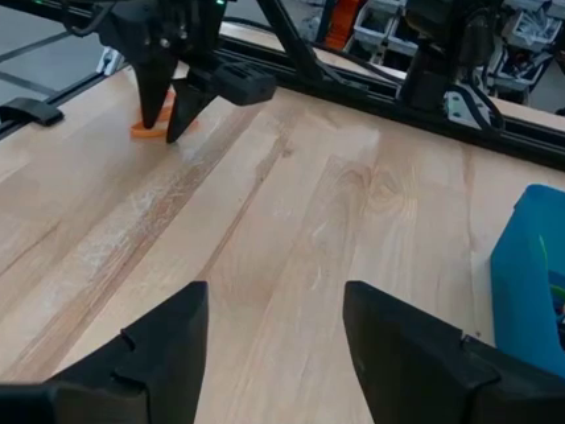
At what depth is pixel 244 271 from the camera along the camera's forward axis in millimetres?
308

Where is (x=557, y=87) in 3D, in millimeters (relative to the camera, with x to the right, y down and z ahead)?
(1976, -897, 3361)

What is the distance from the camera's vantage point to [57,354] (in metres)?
0.227

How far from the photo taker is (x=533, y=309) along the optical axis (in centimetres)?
26.7

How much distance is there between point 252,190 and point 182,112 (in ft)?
0.315

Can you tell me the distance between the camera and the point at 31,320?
0.780 feet

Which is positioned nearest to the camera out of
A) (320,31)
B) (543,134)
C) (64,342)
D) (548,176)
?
(64,342)

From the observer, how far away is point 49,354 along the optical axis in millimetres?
225

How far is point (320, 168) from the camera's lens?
433mm

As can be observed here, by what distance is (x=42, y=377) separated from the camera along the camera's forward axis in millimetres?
215

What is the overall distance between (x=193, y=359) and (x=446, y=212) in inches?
14.95

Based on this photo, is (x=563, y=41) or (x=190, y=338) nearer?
(x=190, y=338)

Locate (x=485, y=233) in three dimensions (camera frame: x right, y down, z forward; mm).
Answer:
(181, 19, 408)

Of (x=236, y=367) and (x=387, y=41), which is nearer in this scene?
(x=236, y=367)

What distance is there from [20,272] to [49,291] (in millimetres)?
26

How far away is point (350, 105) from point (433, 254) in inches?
9.92

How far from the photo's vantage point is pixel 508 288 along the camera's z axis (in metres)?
0.315
